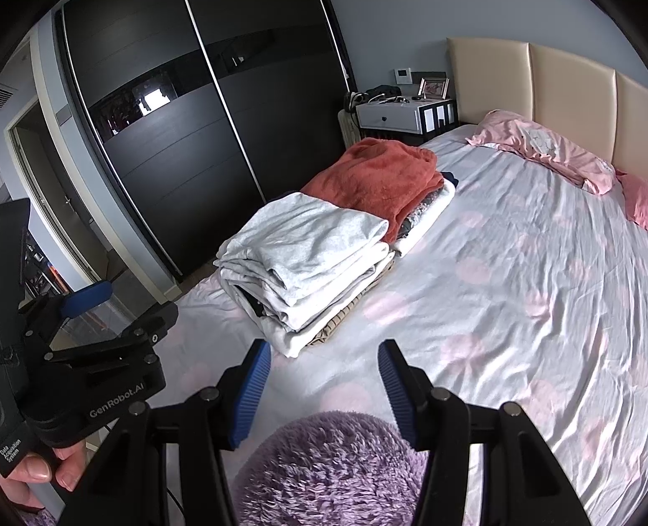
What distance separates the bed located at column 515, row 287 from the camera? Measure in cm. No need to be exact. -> Around 37 centimetres.
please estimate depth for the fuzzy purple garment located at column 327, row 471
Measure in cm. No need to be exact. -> Around 12 centimetres.
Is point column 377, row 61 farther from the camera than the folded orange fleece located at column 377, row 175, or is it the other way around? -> Point column 377, row 61.
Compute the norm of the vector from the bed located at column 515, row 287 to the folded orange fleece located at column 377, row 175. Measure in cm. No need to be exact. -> Around 34 centimetres.
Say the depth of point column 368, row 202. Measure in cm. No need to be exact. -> Around 45 centimetres.
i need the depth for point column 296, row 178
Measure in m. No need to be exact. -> Around 1.69 metres.
